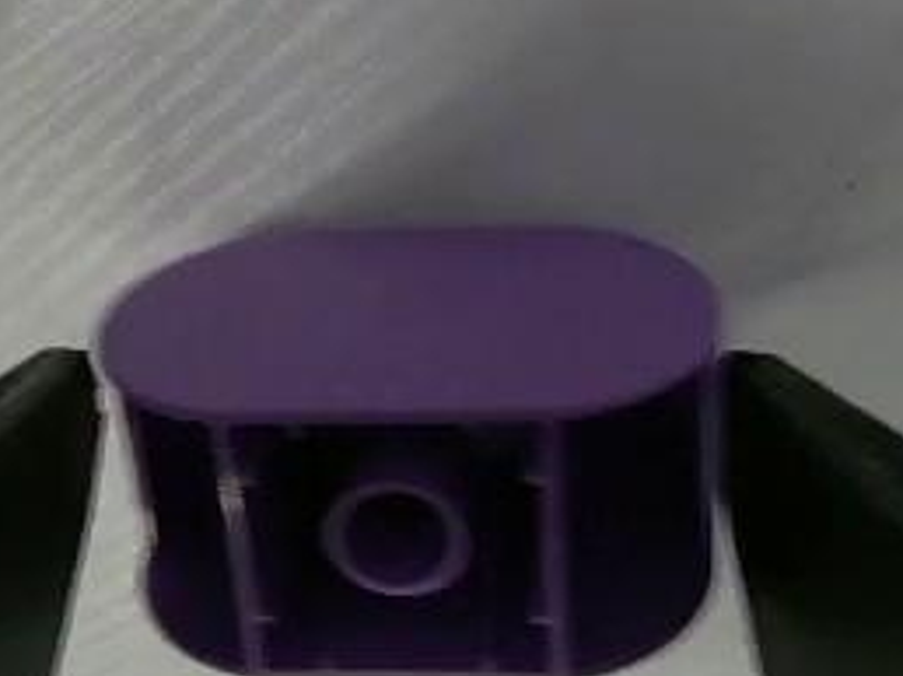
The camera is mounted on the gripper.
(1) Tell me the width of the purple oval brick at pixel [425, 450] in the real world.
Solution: 5.5 cm
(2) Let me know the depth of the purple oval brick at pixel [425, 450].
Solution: 12.7 cm
